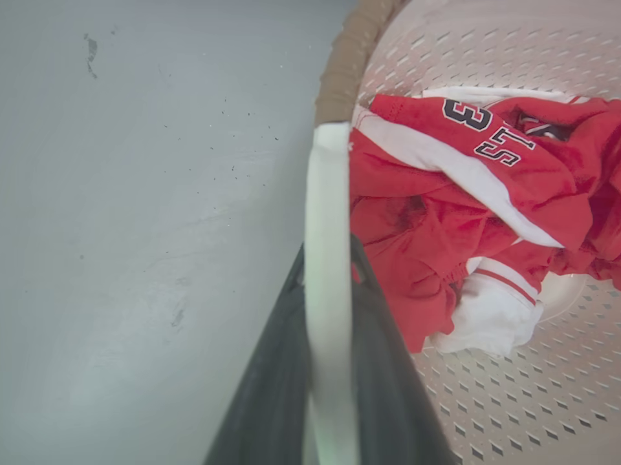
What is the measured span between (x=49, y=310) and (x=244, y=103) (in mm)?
256

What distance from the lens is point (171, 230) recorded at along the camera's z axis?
0.985 ft

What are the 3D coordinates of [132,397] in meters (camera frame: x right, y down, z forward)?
(-0.156, 0.145, 0.291)

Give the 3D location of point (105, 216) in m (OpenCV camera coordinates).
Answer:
(-0.186, -0.015, 0.302)

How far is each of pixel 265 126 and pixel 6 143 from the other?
23.0cm

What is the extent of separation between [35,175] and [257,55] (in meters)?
0.228

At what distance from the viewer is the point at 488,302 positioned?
0.222 m

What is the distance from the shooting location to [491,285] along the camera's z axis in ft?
0.719

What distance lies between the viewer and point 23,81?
0.286 metres

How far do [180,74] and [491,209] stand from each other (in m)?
0.286

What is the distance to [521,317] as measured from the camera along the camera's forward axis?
22.2 cm

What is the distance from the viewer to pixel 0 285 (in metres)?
0.304

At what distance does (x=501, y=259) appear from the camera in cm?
21.9

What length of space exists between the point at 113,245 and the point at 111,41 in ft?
0.602

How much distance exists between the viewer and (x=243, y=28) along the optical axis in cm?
29.1

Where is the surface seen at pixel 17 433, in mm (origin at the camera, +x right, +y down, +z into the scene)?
(-258, 177, 289)

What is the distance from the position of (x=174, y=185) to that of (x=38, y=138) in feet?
0.407

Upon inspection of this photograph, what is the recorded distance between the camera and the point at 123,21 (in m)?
0.284
